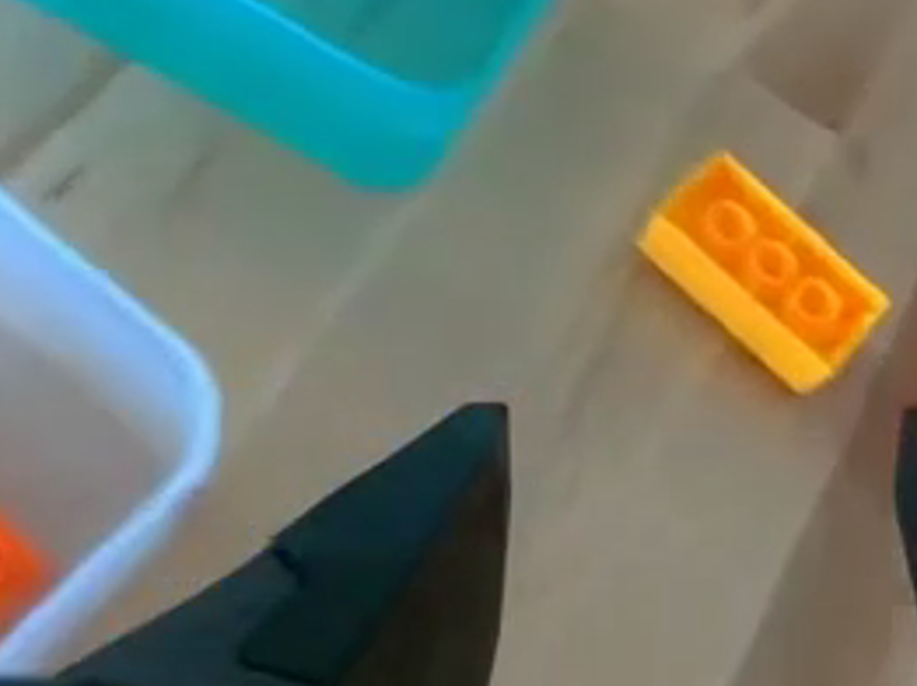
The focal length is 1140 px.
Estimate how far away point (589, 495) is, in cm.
29.4
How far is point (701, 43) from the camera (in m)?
0.367
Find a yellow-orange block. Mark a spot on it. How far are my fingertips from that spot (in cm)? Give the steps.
Where the fingertips would meet: pixel (724, 465), depth ≈ 11.0 cm
Yellow-orange block: pixel (733, 243), depth ≈ 31.6 cm
Ahead = object depth - fingertip depth = 31.6 - 11.0 = 20.6 cm
Right of the fingertips ≈ 2.1 cm
Down from the fingertips ≈ -2.6 cm
Straight-line distance = √(ahead² + right² + down²) = √(20.6² + 2.1² + (-2.6)²) = 20.9 cm
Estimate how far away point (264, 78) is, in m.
0.279
